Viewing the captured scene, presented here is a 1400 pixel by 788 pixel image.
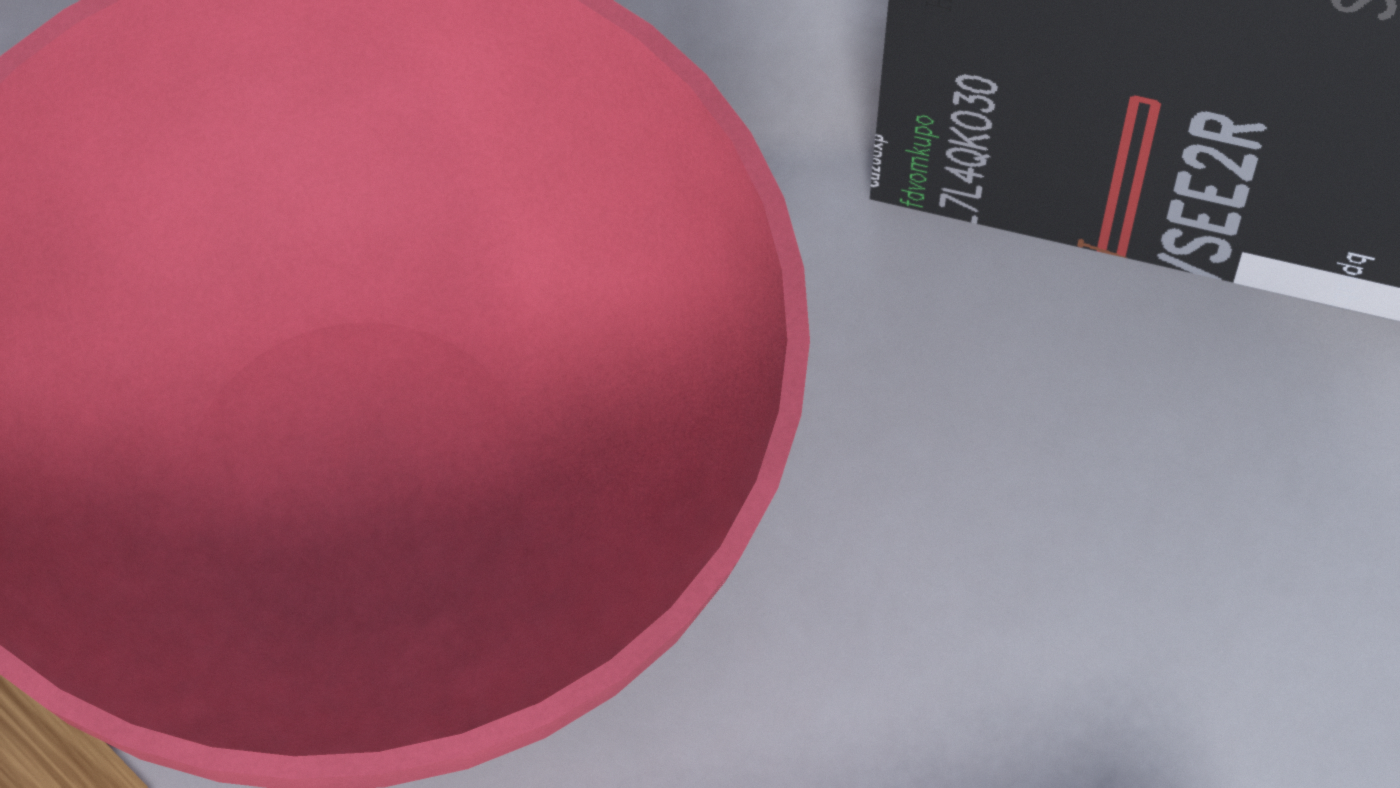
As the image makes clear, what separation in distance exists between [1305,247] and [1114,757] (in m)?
0.080

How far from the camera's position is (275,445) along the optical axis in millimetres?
509

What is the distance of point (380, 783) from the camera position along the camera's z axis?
44.5 centimetres

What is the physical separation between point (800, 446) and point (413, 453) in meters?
0.056

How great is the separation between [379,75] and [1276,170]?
0.129 meters

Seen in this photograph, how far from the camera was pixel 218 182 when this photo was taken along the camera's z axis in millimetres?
513

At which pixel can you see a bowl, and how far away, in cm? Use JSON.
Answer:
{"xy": [374, 374], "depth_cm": 51.4}

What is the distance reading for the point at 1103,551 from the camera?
50.6 cm

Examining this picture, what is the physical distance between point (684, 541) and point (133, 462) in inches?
3.30

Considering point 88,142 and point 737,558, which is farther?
point 88,142

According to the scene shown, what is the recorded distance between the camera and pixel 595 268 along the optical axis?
0.510 meters

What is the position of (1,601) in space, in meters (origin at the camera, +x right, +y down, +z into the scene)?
(-0.093, 0.028, 0.470)

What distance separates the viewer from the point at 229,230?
51.6cm

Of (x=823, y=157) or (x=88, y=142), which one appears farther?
(x=823, y=157)

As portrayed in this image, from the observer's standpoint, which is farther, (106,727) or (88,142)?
(88,142)

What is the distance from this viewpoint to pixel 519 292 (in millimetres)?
516

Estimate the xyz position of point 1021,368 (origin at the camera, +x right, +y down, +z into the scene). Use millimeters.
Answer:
(47, -4, 519)

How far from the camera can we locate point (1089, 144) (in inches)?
19.74
